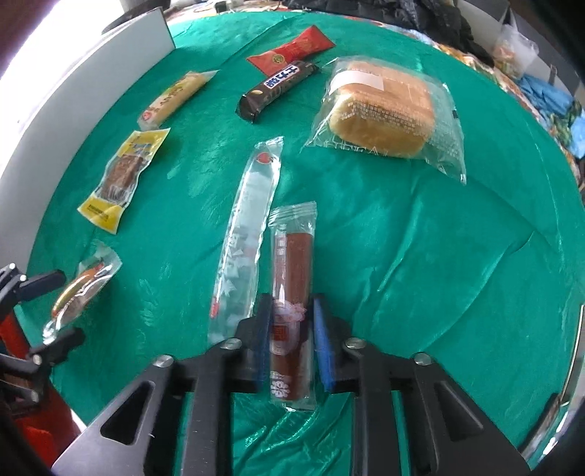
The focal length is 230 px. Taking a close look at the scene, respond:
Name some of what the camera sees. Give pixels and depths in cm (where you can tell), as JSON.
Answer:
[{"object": "dark brown chocolate bar", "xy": [276, 92], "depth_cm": 16.6}, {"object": "long clear-wrapped pale stick", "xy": [249, 241]}, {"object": "slim clear-wrapped brown sausage stick", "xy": [293, 293]}]

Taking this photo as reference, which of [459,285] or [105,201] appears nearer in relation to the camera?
[459,285]

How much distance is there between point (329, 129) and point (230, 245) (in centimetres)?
10.4

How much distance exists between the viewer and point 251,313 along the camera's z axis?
0.13 meters

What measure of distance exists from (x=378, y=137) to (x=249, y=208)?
10.2 centimetres

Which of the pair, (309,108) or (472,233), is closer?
(472,233)

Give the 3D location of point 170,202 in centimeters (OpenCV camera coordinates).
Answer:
(-9.0, -3.1, 15.2)

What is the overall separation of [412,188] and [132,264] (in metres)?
0.22

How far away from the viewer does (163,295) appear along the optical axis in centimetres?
13.3

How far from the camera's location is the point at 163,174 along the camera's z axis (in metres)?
0.16

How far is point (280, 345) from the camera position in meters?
0.11

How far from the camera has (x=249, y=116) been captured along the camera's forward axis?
16.6 cm

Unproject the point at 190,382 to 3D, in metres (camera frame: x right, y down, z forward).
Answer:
(-0.035, 0.050, 0.063)

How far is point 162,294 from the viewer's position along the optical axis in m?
0.13

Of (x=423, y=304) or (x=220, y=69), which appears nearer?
(x=423, y=304)

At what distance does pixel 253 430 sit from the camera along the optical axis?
0.11m

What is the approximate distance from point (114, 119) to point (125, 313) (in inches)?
9.96

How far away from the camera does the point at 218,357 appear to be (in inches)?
2.69
